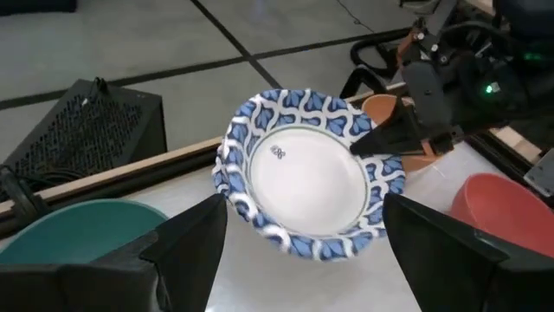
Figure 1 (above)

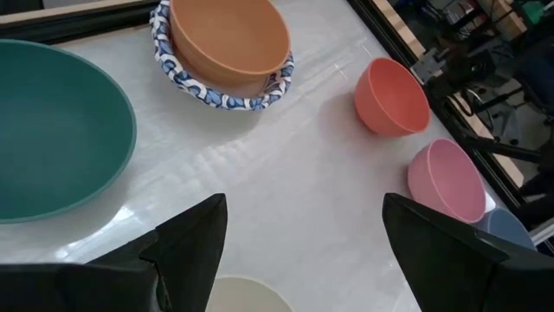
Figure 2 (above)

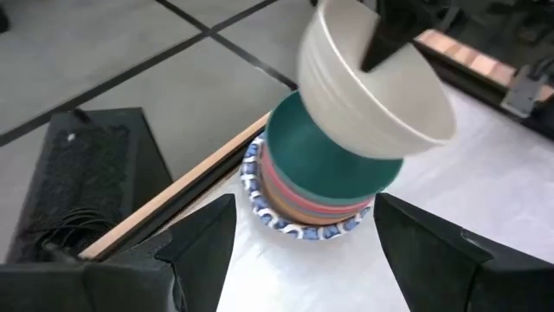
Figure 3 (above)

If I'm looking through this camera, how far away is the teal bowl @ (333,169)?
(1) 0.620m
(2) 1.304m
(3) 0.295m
3
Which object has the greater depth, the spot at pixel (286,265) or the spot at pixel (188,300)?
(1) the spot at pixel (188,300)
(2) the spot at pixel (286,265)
2
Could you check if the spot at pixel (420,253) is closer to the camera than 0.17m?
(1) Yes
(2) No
1
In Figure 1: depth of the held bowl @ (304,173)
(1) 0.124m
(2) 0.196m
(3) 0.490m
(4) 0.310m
4
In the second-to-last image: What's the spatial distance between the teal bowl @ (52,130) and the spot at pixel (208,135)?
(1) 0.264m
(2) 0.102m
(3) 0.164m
3
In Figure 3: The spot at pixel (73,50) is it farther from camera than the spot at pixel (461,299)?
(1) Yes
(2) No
1
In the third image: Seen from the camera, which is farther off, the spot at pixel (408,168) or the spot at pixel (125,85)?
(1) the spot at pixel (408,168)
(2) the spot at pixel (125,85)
2
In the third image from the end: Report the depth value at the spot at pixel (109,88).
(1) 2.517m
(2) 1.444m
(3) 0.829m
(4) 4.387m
3
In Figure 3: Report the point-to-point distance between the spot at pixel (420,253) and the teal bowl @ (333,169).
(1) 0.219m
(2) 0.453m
1
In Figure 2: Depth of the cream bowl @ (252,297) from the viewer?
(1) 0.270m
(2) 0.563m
1
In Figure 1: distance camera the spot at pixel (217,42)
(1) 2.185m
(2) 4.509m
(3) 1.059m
1
